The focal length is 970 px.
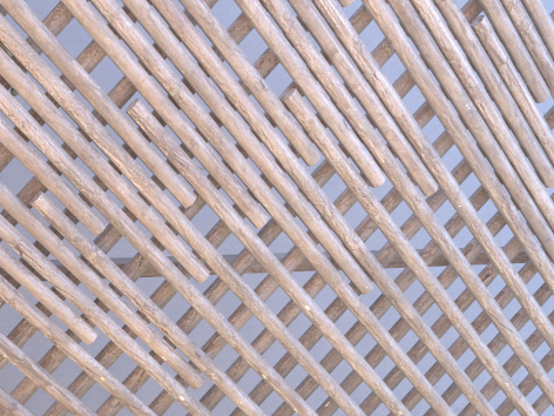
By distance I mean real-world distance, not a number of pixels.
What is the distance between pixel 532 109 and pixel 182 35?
783 mm

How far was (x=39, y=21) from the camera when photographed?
1.76 meters

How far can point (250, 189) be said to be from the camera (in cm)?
196

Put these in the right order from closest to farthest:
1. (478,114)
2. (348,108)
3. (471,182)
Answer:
(348,108) < (478,114) < (471,182)

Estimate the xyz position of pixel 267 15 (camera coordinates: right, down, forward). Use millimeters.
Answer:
(-17, -324, 1928)

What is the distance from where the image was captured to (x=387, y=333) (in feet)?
7.00

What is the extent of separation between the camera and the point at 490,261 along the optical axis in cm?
235

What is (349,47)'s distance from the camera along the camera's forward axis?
2004mm

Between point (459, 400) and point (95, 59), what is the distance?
91.6 inches

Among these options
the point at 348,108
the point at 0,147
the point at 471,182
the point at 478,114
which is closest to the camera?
the point at 0,147

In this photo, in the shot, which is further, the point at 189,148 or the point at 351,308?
the point at 351,308

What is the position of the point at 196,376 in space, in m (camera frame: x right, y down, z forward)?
(-0.16, 0.33, 1.95)

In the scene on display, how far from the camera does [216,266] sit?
76.5 inches

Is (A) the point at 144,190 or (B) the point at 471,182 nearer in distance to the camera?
(A) the point at 144,190

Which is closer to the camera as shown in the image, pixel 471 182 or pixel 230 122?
pixel 230 122

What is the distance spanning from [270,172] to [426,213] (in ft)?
1.21

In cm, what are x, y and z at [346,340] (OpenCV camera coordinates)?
(15, 28, 209)

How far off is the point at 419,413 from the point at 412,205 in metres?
1.75

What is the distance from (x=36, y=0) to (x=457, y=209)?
1.52 m

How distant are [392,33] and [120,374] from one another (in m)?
1.69

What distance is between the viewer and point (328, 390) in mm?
2090

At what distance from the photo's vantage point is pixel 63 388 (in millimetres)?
1846

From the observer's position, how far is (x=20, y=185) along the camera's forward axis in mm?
3118
